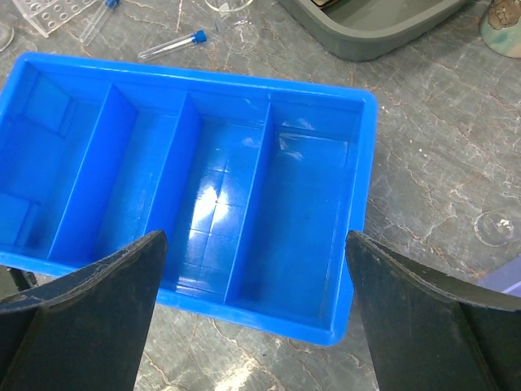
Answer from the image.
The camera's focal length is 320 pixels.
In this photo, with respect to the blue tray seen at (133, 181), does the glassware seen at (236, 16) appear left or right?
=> right
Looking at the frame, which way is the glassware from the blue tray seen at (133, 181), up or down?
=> up
